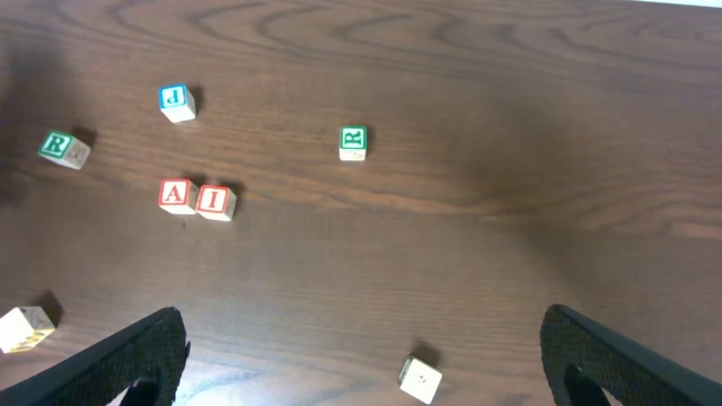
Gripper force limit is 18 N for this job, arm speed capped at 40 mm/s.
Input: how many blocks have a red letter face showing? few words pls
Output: two blocks
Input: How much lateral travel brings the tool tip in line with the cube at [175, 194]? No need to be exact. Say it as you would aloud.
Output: One hundred ninety-six millimetres to the left.
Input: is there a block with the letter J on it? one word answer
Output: Yes
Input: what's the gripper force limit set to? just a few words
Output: 18 N
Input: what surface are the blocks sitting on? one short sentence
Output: They're on a dark brown wood-grain surface.
